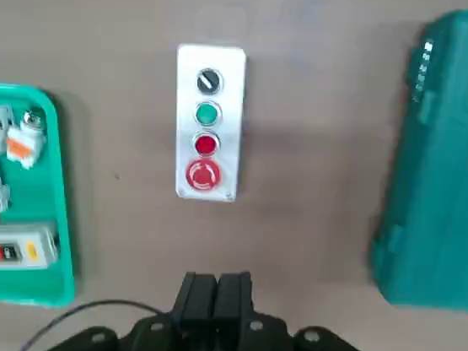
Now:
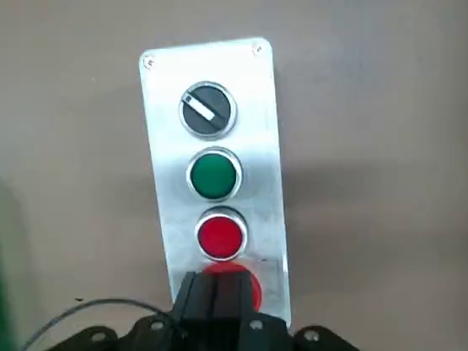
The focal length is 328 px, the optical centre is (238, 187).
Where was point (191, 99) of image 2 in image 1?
[202, 76]
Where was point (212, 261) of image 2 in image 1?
[199, 158]
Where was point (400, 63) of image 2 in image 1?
[323, 68]
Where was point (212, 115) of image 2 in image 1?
[211, 86]
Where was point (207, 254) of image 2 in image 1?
[198, 153]
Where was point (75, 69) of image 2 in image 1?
[134, 36]
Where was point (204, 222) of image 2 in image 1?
[199, 137]
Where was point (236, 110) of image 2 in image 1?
[223, 84]
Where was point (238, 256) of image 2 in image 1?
[213, 156]
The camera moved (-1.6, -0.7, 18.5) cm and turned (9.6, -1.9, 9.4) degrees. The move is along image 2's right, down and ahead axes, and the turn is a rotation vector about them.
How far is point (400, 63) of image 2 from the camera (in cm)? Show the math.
Same point in image 1: (323, 68)
Lens distortion: small
Corrected for the turn = (323, 68) rotated by (-9.6, 1.9, -9.4) degrees = (315, 114)
Disparity in x = 315 - 400 = -85 px
Pixels from centre = 315 - 238 = 77 px
Depth = (focal length * move right - pixels from centre * move ahead) / disparity = (328 * (-1.6) - 77 * 18.5) / (-85) = (-524.8 - 1424.5) / (-85) = -1949.3 / (-85) = 22.9 cm
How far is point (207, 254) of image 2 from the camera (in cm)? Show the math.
Same point in image 1: (198, 153)
Lens distortion: small
Corrected for the turn = (198, 153) rotated by (-9.6, 1.9, -9.4) degrees = (209, 214)
Disparity in y = 214 - 254 = -40 px
Pixels from centre = 214 - 187 = 27 px
Depth = (focal length * move down - pixels from centre * move ahead) / disparity = (328 * (-0.7) - 27 * 18.5) / (-40) = (-229.6 - 499.5) / (-40) = -729.1 / (-40) = 18.2 cm
